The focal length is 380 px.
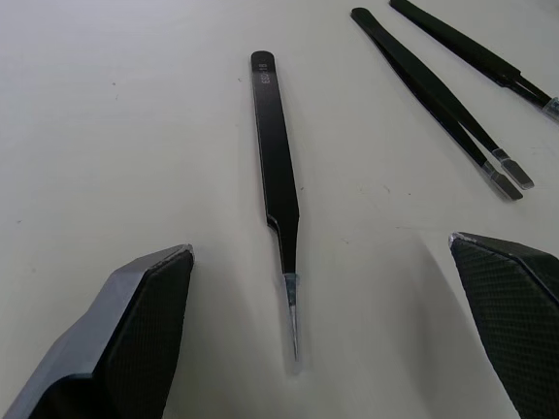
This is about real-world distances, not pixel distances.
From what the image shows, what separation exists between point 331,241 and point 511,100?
109 mm

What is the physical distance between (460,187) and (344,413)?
0.083 meters

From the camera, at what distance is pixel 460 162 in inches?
5.34

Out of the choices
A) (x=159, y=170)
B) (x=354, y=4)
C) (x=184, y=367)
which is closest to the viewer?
(x=184, y=367)

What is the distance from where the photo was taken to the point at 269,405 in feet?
0.284

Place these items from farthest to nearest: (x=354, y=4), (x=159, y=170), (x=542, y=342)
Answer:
(x=354, y=4) → (x=159, y=170) → (x=542, y=342)

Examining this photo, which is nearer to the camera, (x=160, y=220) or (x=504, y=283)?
(x=504, y=283)

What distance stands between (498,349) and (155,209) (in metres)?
0.094

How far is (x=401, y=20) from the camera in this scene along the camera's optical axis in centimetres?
18.4

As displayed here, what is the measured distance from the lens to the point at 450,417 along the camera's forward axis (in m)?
0.087

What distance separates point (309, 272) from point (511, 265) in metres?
0.049

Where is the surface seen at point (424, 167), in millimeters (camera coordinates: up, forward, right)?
(15, 133, 51)

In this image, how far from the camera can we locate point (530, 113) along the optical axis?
154 millimetres

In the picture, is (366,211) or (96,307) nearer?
(96,307)

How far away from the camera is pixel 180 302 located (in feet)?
0.295

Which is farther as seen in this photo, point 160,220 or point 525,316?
point 160,220

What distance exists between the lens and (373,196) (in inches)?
4.81

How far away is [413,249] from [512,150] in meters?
0.065

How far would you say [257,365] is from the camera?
0.091m

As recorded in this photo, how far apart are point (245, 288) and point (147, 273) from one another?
3.3 centimetres

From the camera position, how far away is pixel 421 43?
6.91 inches

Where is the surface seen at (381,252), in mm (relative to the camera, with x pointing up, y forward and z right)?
(-13, 111, 30)

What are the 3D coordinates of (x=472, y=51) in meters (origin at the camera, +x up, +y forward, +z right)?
(0.071, 0.169, 0.086)
